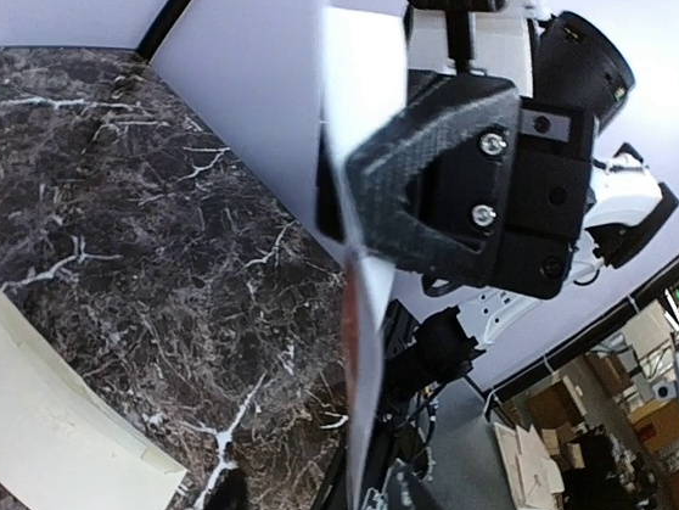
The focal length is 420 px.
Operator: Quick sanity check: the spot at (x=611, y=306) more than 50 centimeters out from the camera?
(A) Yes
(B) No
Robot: (A) Yes
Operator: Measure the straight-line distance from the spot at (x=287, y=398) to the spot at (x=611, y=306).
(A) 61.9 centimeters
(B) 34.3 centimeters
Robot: (A) 61.9 centimeters
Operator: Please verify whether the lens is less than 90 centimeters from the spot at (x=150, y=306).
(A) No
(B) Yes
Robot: (B) Yes
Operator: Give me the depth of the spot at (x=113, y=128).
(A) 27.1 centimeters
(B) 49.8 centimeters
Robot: (B) 49.8 centimeters
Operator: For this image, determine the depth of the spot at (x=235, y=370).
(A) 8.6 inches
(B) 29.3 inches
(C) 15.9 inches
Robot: (C) 15.9 inches
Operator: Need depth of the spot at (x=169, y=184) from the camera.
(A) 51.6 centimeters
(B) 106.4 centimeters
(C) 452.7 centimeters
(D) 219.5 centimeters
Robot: (A) 51.6 centimeters
